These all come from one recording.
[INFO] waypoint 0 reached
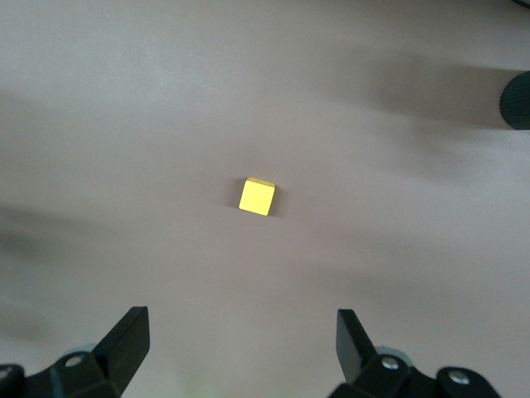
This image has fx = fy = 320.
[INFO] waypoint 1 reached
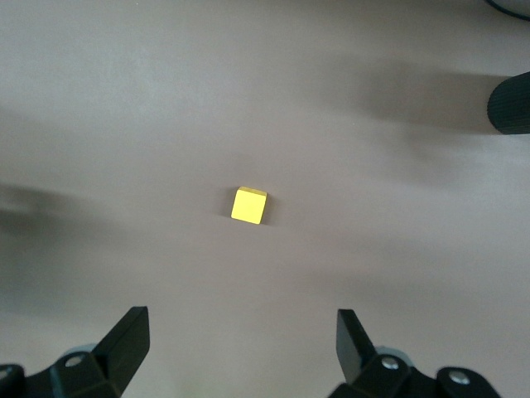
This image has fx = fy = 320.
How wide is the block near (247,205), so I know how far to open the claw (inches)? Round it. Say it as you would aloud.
Two inches.

